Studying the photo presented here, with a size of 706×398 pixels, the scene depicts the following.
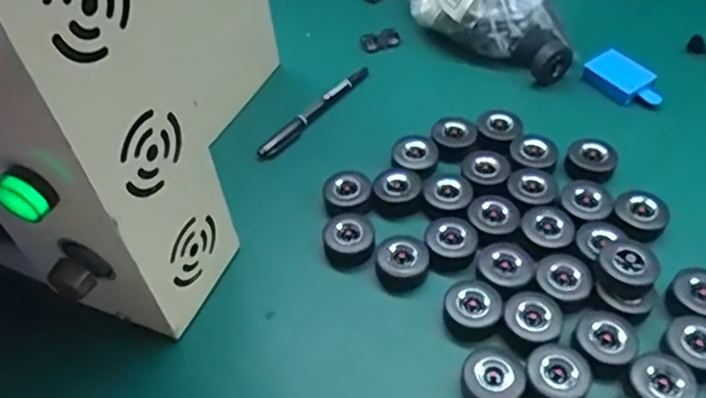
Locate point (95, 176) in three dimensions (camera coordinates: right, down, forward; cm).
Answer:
(-12.3, -1.1, 29.4)

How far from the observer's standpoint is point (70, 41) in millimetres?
255

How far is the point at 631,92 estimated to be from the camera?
1.735ft

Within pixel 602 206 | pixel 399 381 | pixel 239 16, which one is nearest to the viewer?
pixel 399 381

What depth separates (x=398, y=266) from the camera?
0.428 m

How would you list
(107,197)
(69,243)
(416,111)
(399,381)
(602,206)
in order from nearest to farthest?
(107,197) < (69,243) < (399,381) < (602,206) < (416,111)

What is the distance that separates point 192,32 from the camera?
0.462m

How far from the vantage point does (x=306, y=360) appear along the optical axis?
0.409m

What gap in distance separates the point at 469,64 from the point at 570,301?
27.9cm

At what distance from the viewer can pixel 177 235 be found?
0.374 meters

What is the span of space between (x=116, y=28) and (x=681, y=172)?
0.466m

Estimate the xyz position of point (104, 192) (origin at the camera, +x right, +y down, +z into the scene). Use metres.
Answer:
(-0.122, -0.003, 0.303)

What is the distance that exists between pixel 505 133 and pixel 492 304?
163mm

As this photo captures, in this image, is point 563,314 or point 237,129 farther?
point 237,129

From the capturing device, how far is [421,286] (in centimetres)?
43.2

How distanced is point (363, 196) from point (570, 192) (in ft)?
0.505

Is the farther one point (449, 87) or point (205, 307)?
point (449, 87)

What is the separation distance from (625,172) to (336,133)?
250mm

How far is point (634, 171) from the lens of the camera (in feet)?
1.715

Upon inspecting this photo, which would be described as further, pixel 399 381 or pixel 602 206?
pixel 602 206

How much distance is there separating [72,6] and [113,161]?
0.077 m

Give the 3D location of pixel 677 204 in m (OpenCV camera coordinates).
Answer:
(0.268, 0.004, 0.509)

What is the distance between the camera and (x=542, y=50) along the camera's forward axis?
0.537m
